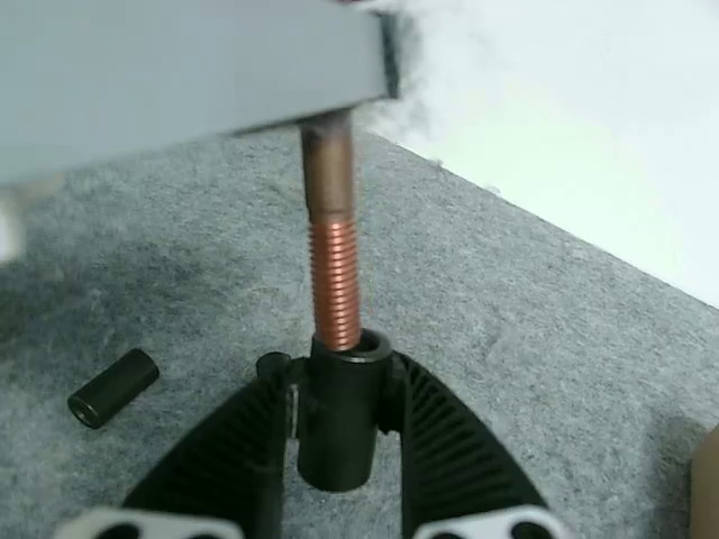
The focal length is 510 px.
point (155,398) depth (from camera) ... 229 millimeters
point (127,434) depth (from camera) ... 213 millimeters
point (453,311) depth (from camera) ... 326 millimeters
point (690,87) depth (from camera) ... 369 millimeters
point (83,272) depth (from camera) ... 279 millimeters
